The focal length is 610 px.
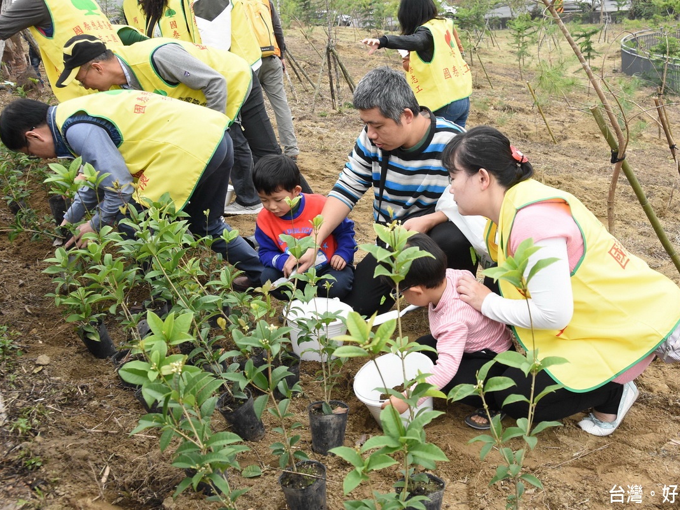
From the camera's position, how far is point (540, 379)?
2.20 m

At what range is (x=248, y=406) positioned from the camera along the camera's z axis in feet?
6.70

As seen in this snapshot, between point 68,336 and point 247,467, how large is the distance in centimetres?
134

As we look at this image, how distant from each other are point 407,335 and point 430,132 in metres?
1.00

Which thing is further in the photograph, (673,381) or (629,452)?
(673,381)

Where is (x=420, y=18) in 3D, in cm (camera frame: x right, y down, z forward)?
(53, -154, 399)

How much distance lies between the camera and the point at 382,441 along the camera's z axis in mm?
1297

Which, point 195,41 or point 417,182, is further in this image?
point 195,41

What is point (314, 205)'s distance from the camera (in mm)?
3146

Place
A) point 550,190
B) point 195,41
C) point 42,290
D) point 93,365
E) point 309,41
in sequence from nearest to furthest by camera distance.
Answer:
point 550,190 → point 93,365 → point 42,290 → point 195,41 → point 309,41

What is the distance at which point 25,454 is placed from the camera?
71.4 inches

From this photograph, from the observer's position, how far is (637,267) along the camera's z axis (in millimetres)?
2169

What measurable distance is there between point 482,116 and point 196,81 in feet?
18.9

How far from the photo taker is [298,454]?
177 cm

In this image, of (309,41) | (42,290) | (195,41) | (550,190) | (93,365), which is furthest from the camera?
(309,41)

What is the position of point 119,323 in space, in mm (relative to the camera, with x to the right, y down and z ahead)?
(-1028, 321, 2862)

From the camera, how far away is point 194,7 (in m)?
4.13

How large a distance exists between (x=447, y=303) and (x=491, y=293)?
0.20 meters

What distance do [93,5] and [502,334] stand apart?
3.05 metres

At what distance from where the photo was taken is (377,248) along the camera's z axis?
54.3 inches

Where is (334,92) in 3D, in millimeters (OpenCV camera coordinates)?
(-76, -2315, 8727)

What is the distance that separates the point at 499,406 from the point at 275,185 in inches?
55.1

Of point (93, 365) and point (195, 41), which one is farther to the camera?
point (195, 41)
